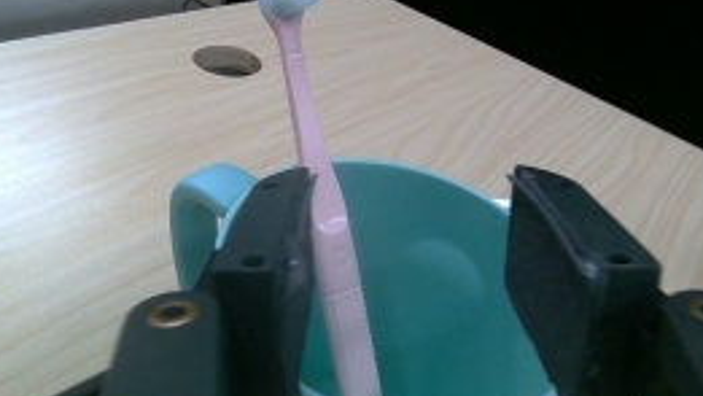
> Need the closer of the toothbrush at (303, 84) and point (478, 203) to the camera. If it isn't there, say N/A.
the toothbrush at (303, 84)
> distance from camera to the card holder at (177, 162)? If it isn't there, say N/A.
N/A
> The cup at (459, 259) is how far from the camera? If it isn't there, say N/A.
approx. 17.7 cm
